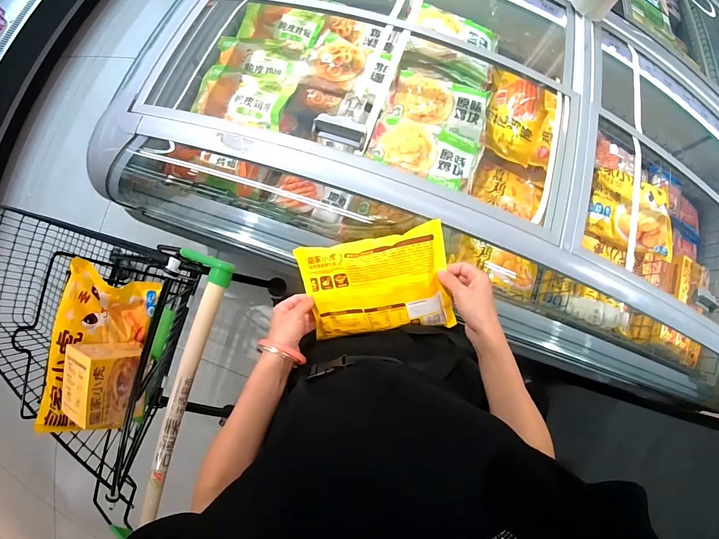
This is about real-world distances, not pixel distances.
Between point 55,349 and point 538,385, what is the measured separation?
3.942 feet

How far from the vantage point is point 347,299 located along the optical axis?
21.74 inches

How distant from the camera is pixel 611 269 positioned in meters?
0.55

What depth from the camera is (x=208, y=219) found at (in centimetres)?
73.8

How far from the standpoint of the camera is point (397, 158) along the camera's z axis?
781 mm

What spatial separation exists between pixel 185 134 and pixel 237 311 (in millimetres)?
947

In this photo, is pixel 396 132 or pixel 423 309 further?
pixel 396 132

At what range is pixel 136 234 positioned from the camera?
1347 millimetres

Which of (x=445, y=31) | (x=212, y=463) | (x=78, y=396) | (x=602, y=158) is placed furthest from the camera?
(x=602, y=158)

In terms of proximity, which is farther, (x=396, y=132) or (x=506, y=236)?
(x=396, y=132)

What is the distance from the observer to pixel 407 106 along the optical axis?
2.768 ft

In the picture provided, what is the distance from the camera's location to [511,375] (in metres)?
0.44

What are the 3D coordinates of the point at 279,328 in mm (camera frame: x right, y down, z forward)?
(-108, 80, 508)

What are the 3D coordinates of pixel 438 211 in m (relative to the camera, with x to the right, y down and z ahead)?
(0.118, -0.086, 0.556)

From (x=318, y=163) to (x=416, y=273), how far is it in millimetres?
217

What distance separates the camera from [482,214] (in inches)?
22.16

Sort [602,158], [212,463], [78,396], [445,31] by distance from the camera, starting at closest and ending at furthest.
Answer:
[212,463], [78,396], [445,31], [602,158]

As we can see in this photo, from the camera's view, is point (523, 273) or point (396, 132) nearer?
point (396, 132)

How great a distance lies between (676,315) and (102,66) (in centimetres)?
248.5

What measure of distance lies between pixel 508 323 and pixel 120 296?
768 mm

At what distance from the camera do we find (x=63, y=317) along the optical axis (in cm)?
51.3

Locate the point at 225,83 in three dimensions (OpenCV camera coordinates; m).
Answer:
(-0.322, -0.459, 0.812)

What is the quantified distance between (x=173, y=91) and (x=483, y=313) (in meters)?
0.83
